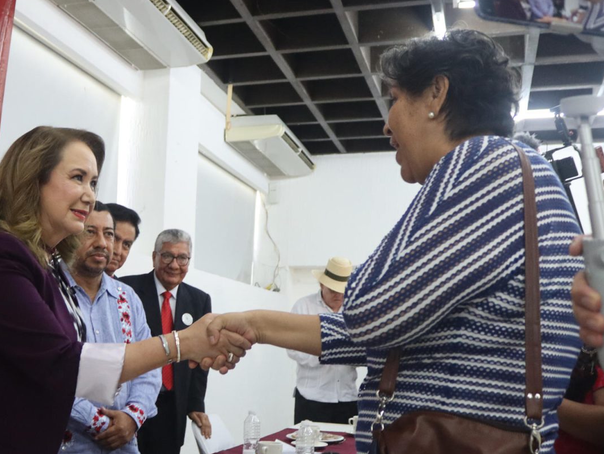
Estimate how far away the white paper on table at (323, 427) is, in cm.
367.5
